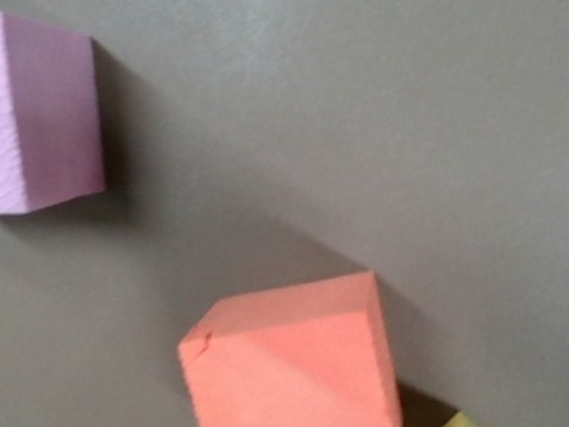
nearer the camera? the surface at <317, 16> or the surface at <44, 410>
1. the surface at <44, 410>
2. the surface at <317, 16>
2. the surface at <317, 16>
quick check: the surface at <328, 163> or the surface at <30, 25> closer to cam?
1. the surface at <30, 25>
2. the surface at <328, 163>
1. the surface at <30, 25>
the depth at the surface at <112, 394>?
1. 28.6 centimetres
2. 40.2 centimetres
1. 28.6 centimetres
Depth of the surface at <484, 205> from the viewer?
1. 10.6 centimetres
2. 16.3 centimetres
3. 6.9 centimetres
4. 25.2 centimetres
4. 25.2 centimetres
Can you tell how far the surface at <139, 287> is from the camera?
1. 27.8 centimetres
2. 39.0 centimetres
1. 27.8 centimetres
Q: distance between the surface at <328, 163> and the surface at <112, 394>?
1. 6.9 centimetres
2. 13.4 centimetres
2. 13.4 centimetres
